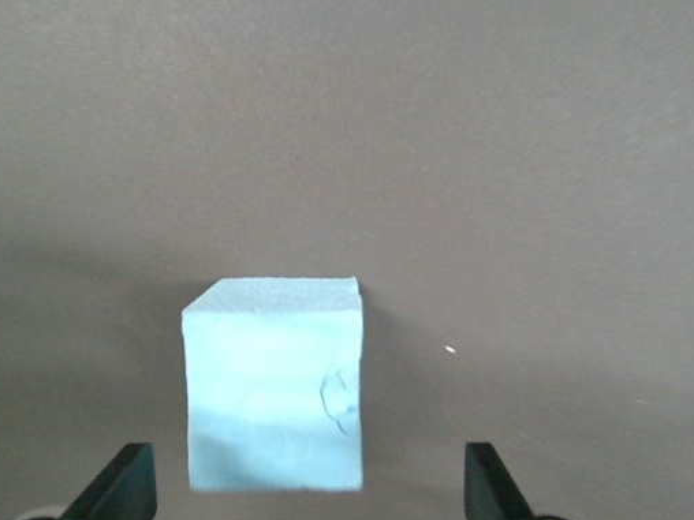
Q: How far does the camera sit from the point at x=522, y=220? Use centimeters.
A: Roughly 21.5 centimetres.
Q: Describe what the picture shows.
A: A light blue block with a dark scribble on its front sits on a plain grey-brown surface, with two dark gripper fingers at the bottom edge.
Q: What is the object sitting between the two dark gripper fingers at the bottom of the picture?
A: It is a pale blue block that looks like a cube.
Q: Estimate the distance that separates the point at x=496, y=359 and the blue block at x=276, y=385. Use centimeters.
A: Roughly 10.7 centimetres.
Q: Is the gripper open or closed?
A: Open
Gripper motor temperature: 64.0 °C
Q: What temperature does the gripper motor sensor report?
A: The gripper motor temperature is 64.0 °C.
